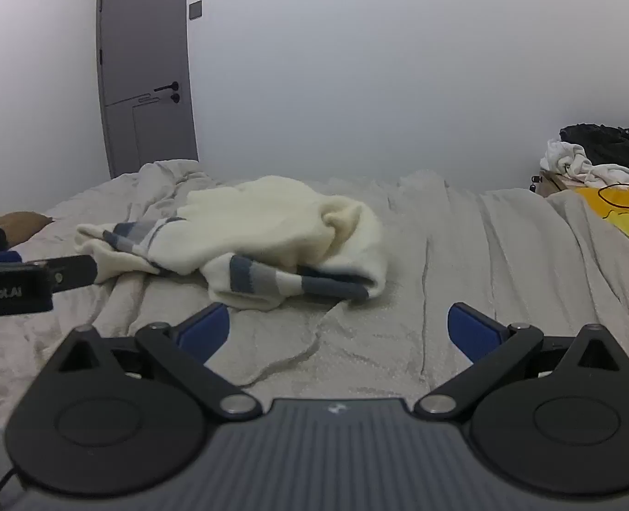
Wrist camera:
| proximity winner the surface at column 227, row 160 vs the surface at column 175, row 411 | the surface at column 175, row 411 |
| estimated depth of the surface at column 276, row 136 | 135 cm |
| the surface at column 332, row 139 depth from viewpoint | 124 cm |
| straight-line distance the surface at column 538, row 263 to the surface at column 187, row 107 | 162 cm |
| direct distance the surface at column 227, row 274–the surface at column 227, row 160 | 119 cm |
